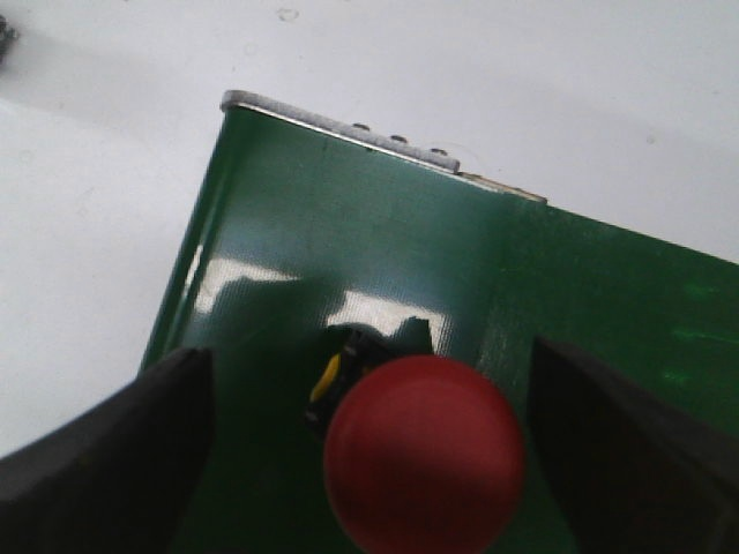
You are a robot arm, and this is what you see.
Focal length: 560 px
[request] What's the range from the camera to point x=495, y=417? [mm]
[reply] 109 mm
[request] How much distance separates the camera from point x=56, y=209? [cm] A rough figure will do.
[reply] 24 cm
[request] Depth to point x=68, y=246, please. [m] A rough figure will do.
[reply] 0.24 m
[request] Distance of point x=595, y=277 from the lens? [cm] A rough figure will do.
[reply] 19 cm
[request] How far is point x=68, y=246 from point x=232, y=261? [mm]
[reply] 102 mm
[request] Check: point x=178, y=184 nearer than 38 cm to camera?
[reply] yep
